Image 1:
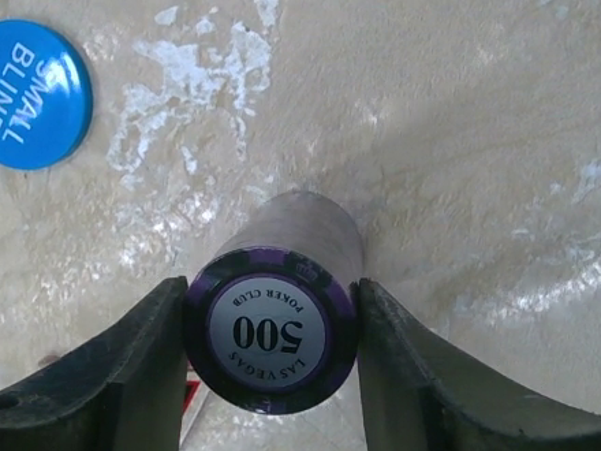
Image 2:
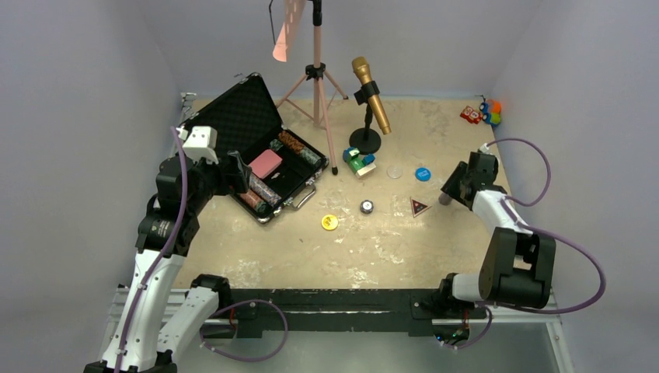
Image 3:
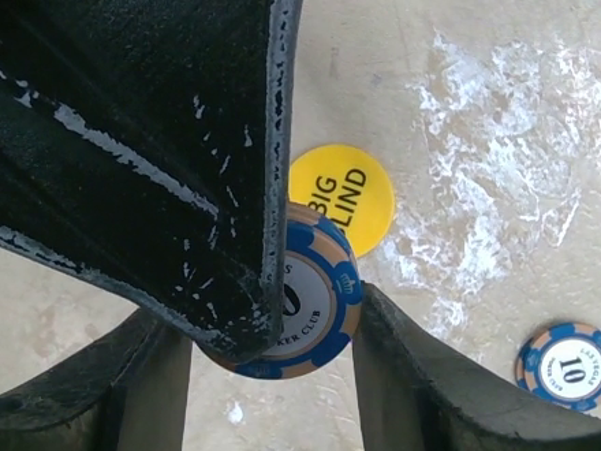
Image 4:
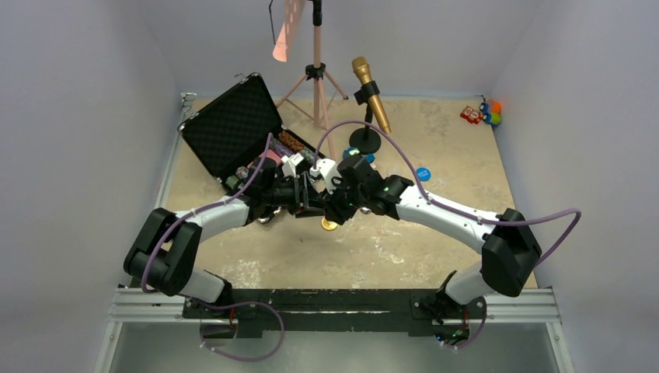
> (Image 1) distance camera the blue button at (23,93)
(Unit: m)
0.194 m.
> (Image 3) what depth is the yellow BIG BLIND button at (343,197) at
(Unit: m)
Its depth is about 0.254 m.
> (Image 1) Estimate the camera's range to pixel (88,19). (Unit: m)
I'd estimate 0.190 m.
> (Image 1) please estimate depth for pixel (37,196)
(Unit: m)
Roughly 0.208 m.
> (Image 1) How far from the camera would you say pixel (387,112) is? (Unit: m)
0.180 m.
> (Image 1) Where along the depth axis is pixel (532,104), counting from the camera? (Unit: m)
Depth: 0.172 m.
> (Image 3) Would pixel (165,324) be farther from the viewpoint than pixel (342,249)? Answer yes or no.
No.
